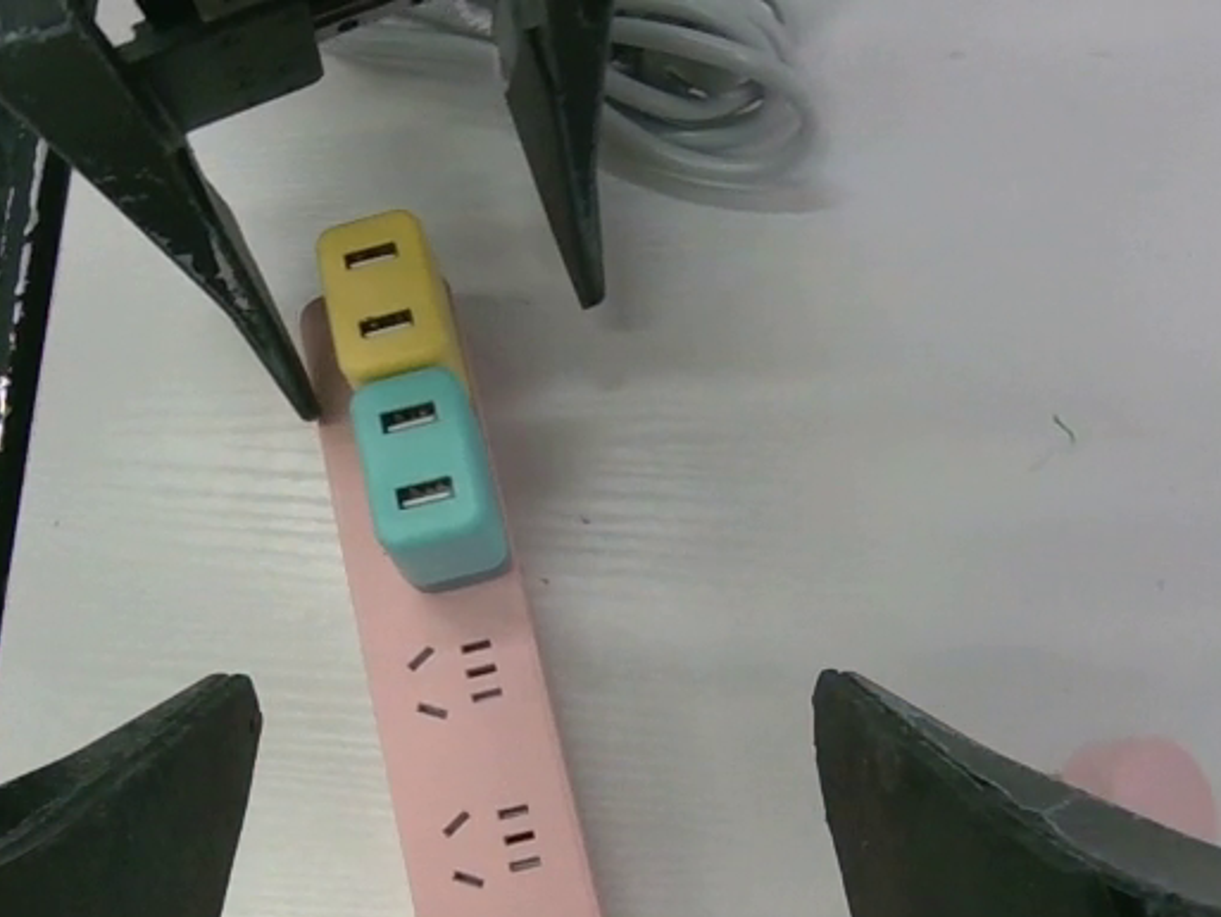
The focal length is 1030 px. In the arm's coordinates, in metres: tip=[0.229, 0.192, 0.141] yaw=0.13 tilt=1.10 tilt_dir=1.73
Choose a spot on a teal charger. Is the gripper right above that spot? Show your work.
Teal charger: at (436, 510)
Spot straight below the gripper: (560, 736)
Offset right in the picture ≈ -0.024 m
Offset up in the picture ≈ 0.046 m
Picture right, in the arm's axes = (cos(yaw), sin(yaw)) = (cos(0.13), sin(0.13)) = (0.992, 0.130)
Picture up, in the arm's axes = (-sin(yaw), cos(yaw)) = (-0.130, 0.992)
Move = offset right × picture right + offset up × picture up = -0.024 × (0.992, 0.130) + 0.046 × (-0.130, 0.992) = (-0.030, 0.043) m
New position = tip + move = (0.229, 0.192) + (-0.030, 0.043) = (0.199, 0.235) m
Distance to move = √((-0.030)² + 0.043²) = 0.052 m
Lined up (within 0.02 m)? 0.052 ≥ 0.02, so no
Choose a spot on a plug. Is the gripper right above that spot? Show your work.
Plug: at (393, 334)
Spot straight below the gripper: (560, 736)
Offset right in the picture ≈ -0.035 m
Offset up in the picture ≈ 0.087 m
Picture right, in the arm's axes = (cos(yaw), sin(yaw)) = (cos(0.13), sin(0.13)) = (0.992, 0.130)
Picture up, in the arm's axes = (-sin(yaw), cos(yaw)) = (-0.130, 0.992)
Move = offset right × picture right + offset up × picture up = -0.035 × (0.992, 0.130) + 0.087 × (-0.130, 0.992) = (-0.046, 0.082) m
New position = tip + move = (0.229, 0.192) + (-0.046, 0.082) = (0.183, 0.274) m
Distance to move = √((-0.046)² + 0.082²) = 0.094 m
Lined up (within 0.02 m)? 0.094 ≥ 0.02, so no
